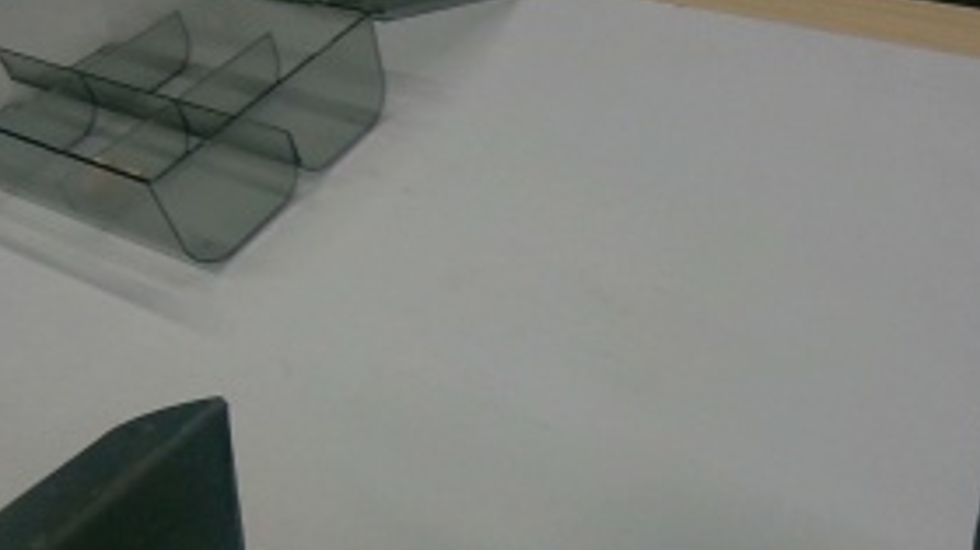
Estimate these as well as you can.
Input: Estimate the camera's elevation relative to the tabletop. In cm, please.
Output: 18.5 cm
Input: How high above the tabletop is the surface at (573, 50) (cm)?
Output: 0.0 cm
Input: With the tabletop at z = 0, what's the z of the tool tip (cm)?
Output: 9.4 cm
